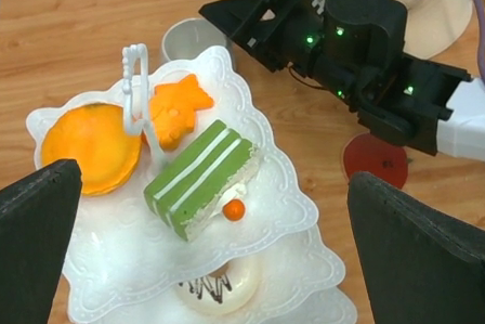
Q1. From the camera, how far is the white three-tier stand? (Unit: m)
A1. Looks like 0.275 m.

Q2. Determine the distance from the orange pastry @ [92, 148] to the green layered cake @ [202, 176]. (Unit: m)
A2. Just about 0.069 m.

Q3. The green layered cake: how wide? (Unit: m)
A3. Approximately 0.032 m.

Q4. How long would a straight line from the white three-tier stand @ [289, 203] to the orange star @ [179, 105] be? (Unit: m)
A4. Just about 0.093 m.

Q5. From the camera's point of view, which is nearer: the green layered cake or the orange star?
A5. The green layered cake is in front.

